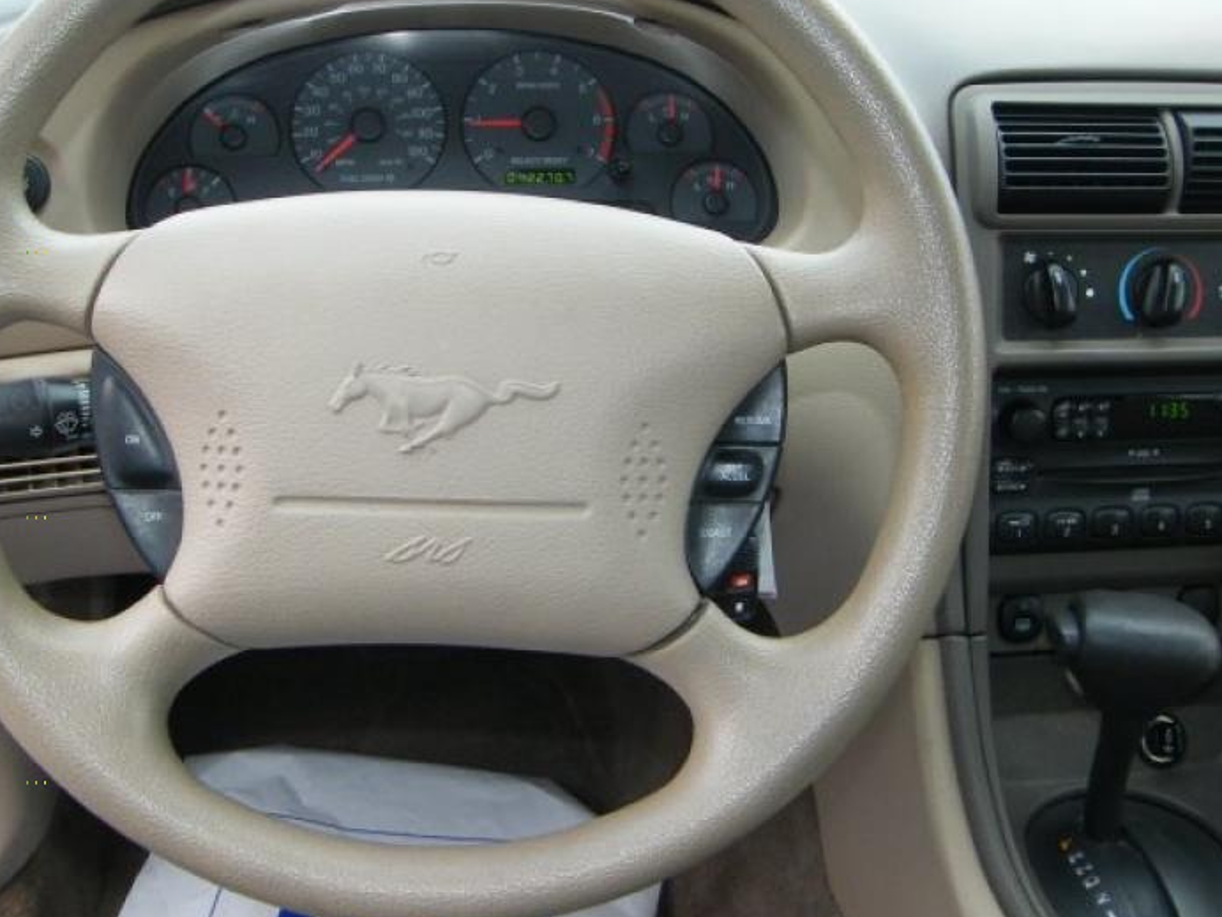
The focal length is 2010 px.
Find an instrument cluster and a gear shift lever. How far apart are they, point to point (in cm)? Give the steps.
Instrument cluster: pixel (461, 128), depth ≈ 116.7 cm
Gear shift lever: pixel (1129, 681), depth ≈ 109.0 cm
Offset in the image plane ≈ 47.8 cm
Depth offset = 116.7 - 109.0 = 7.7 cm
Total distance = √(offset in the image plane² + depth offset²) = √(47.8² + 7.7²) = 48.4 cm
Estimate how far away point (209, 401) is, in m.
0.947
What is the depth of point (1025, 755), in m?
1.324
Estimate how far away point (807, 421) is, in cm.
112.2
